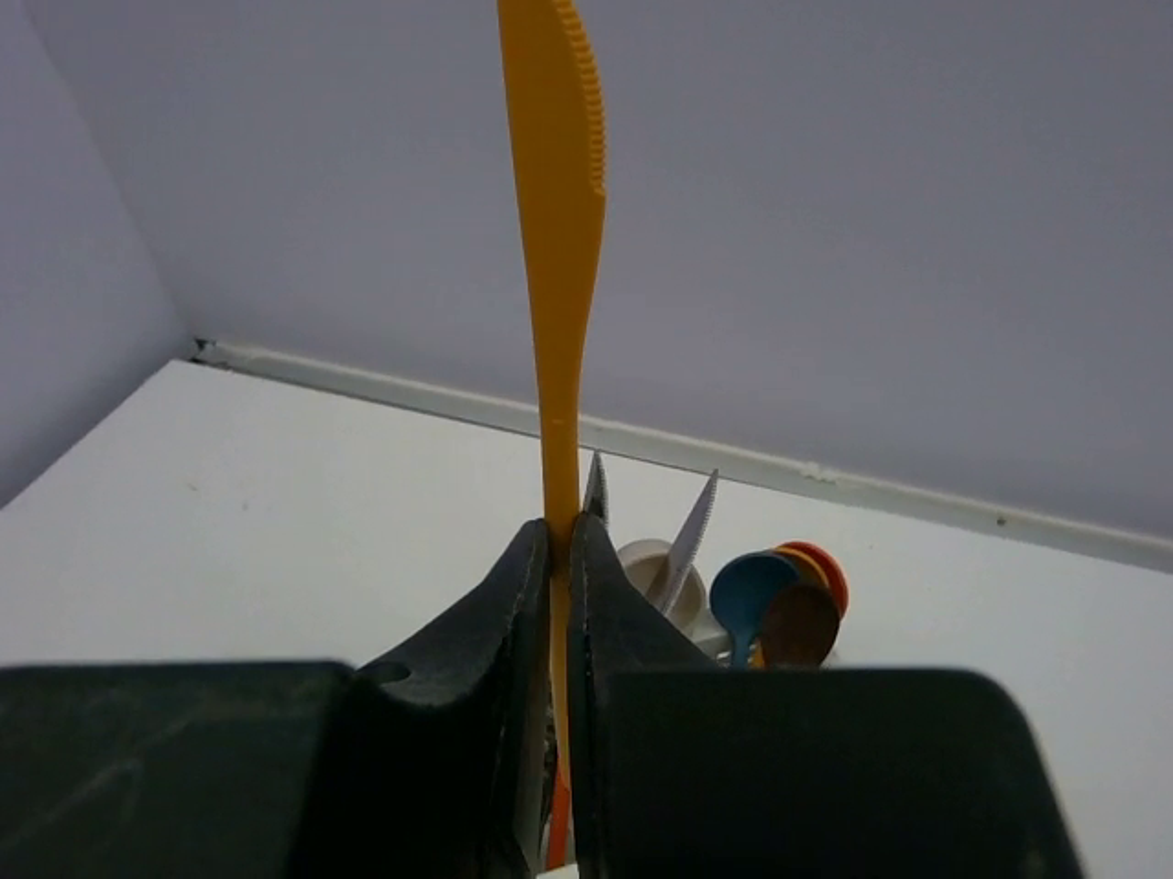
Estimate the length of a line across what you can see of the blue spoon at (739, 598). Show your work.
Actual size ≈ 2.7 cm
Edge pixels: (714, 582), (765, 614)
Size in the image = √((765 − 714)² + (614 − 582)²) = 60 px
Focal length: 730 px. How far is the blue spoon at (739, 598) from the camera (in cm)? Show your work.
Distance = focal length × actual size ÷ size in the image = 730 × 2.7 ÷ 60 = 32.9 cm
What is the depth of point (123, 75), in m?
0.536
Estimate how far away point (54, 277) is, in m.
0.583
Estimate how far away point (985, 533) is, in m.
0.524
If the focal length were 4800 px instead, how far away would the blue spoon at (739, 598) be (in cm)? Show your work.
Distance = focal length × actual size ÷ size in the image = 4800 × 2.7 ÷ 60 = 216.0 cm
